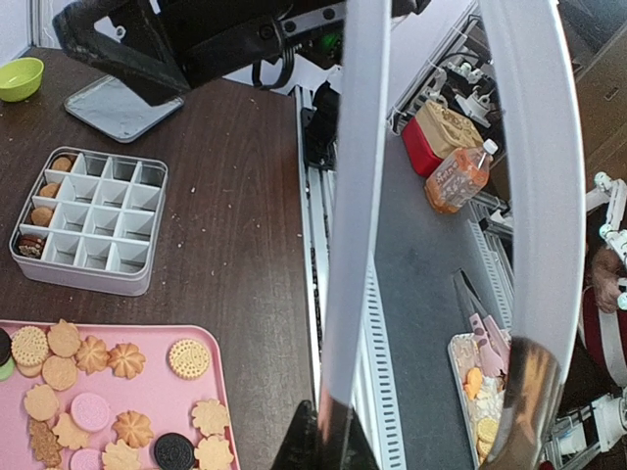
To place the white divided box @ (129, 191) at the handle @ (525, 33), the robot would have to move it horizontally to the right in the image.
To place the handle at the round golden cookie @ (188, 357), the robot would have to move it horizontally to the left in the image.
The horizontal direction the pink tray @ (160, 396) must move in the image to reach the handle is right.
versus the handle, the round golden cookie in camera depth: farther
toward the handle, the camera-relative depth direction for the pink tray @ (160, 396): closer
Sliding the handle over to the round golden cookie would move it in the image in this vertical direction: down.
